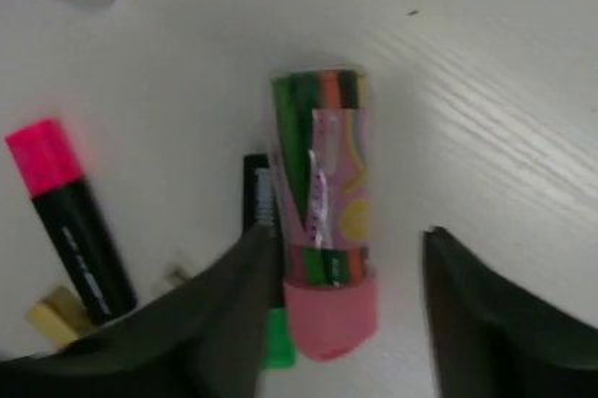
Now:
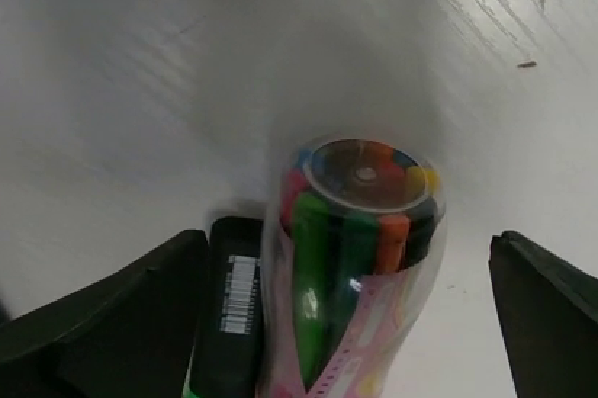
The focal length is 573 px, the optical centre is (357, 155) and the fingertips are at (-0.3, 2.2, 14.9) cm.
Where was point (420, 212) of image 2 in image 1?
[345, 72]
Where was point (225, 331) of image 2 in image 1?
[258, 225]
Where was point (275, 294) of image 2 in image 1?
[280, 184]
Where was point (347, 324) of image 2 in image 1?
[315, 152]
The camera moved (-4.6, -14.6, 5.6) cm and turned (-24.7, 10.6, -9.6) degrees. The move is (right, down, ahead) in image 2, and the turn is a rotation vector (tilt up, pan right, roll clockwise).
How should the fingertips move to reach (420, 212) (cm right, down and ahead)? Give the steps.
Match in image 1: (345, 72)
Lens distortion: small
With the camera's turn undone = (345, 72) rotated by (24.7, -10.6, 9.6) degrees = (265, -232)
Disparity in y = -232 − 212 = -444 px
Pixels from centre = -232 − 155 = -387 px
Depth = (focal length × move down − pixels from centre × move ahead) ÷ disparity = (573 × (-14.6) − (-387) × 5.6) ÷ (-444) = (-8365.8 − (-2167.2)) ÷ (-444) = -6198.6 ÷ (-444) = 14.0 cm
Right of the camera = (x − centre x) × depth ÷ focal length = (420 − 357) × 14.0 ÷ 573 = 1.5 cm
Down from the camera = (y − centre y) × depth ÷ focal length = (212 − 155) × 14.0 ÷ 573 = 1.4 cm
Offset = (right, down, depth) − fingertips = (1.5, 1.4, 14.0) − (-0.3, 2.2, 14.9) = (1.8, -0.8, -0.9) cm
Would closing now pinch that exact spot? maybe
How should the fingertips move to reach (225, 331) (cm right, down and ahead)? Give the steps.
Match in image 1: (258, 225)
Lens distortion: small
With the camera's turn undone = (258, 225) rotated by (24.7, -10.6, 9.6) degrees = (145, -61)
Disparity in y = -61 − 331 = -392 px
Pixels from centre = -61 − 155 = -216 px
Depth = (focal length × move down − pixels from centre × move ahead) ÷ disparity = (573 × (-14.6) − (-216) × 5.6) ÷ (-392) = (-8365.8 − (-1209.6)) ÷ (-392) = -7156.2 ÷ (-392) = 18.3 cm
Right of the camera = (x − centre x) × depth ÷ focal length = (225 − 357) × 18.3 ÷ 573 = -4.2 cm
Down from the camera = (y − centre y) × depth ÷ focal length = (331 − 155) × 18.3 ÷ 573 = 5.6 cm
Offset = (right, down, depth) − fingertips = (-4.2, 5.6, 18.3) − (-0.3, 2.2, 14.9) = (-3.9, 3.4, 3.4) cm
Would closing now pinch that exact spot? no
